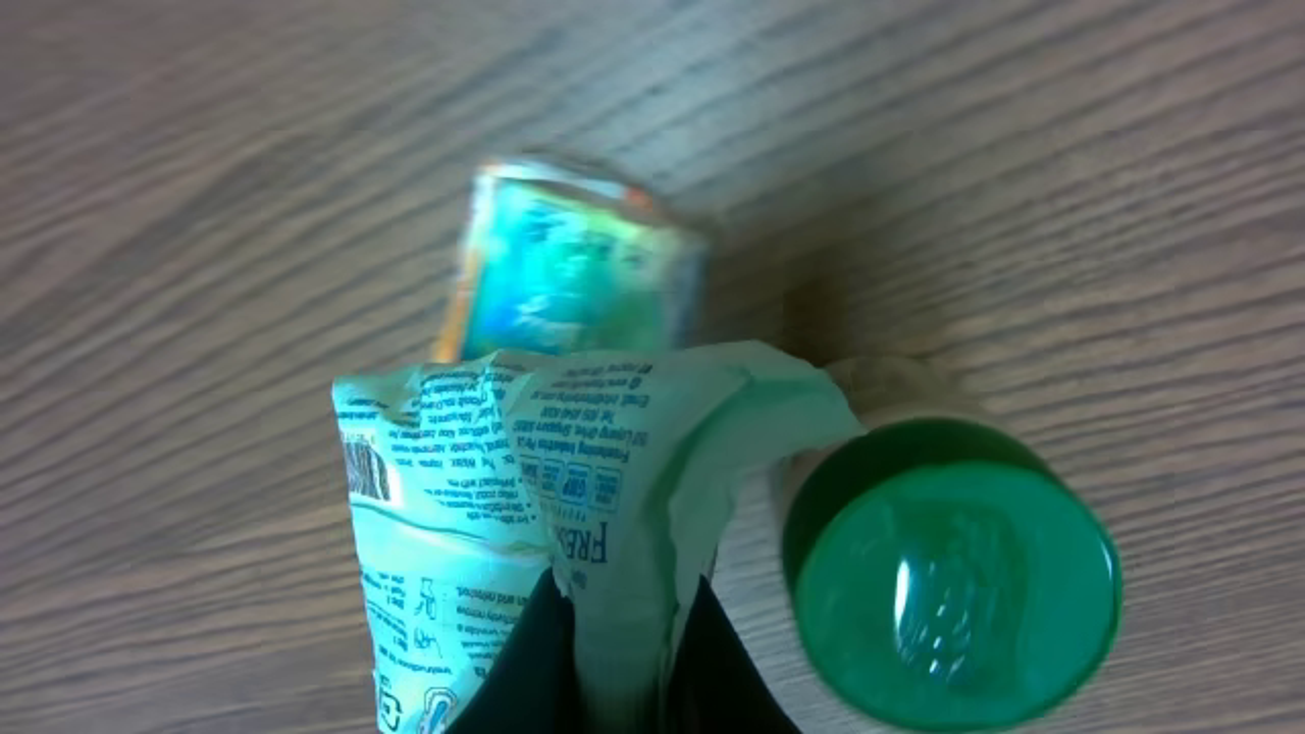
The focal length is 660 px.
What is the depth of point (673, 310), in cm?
16.1
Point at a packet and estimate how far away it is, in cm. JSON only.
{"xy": [537, 461], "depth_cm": 8.8}
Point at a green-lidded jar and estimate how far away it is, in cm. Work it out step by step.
Location: (953, 578)
Opposite edges: (829, 684), (1022, 445)
Span in pixels = √((1022 − 829)² + (684 − 445)²) = 307 px
True span ≈ 6.6 cm
Distance = focal length × true span / span in pixels = 660 × 6.6 / 307 = 14.2 cm
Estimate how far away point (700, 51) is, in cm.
18.8
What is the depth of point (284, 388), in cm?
23.0
